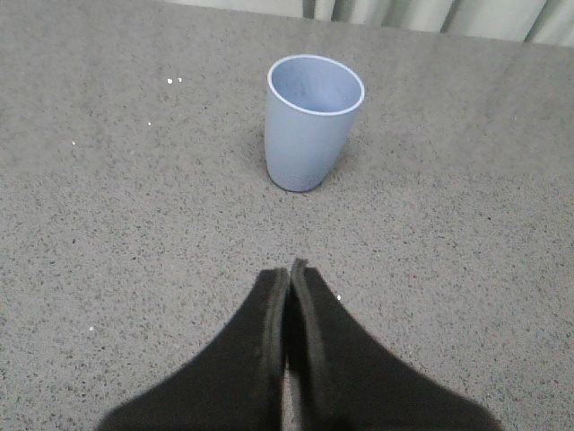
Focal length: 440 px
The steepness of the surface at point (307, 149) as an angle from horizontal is 83 deg.
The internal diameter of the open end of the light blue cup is 2.9 inches.
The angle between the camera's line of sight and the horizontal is 51 deg.
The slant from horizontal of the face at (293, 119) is 85 deg.
